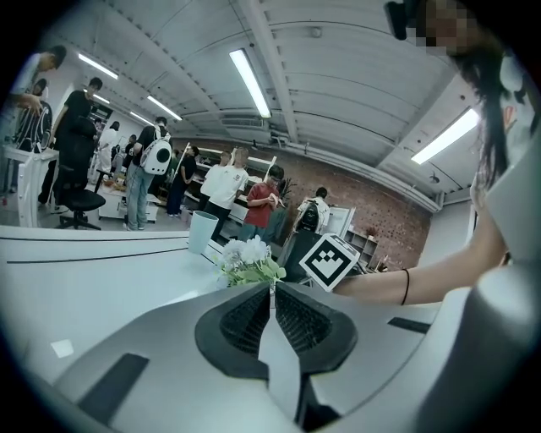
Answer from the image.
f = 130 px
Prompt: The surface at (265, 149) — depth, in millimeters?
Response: 3009 mm

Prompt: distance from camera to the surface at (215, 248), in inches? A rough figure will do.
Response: 17 in

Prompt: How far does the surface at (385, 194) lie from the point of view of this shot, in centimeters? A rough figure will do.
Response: 220 cm

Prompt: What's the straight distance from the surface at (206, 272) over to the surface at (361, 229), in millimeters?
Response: 2831 mm

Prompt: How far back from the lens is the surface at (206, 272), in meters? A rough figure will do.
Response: 0.29 m

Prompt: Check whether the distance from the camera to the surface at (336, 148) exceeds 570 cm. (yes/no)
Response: no

